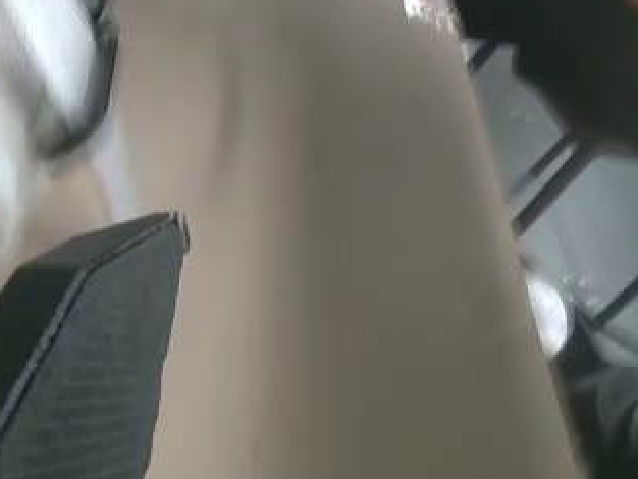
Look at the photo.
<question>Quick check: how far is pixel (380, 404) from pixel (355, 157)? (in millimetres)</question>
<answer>90</answer>
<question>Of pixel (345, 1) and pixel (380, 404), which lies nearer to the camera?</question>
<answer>pixel (380, 404)</answer>
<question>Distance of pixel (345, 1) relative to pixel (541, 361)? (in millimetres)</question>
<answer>167</answer>
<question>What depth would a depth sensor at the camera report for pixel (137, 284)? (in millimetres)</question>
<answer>88</answer>
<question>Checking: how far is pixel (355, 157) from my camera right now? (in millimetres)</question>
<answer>269</answer>
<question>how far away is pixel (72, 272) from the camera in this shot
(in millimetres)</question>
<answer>77</answer>
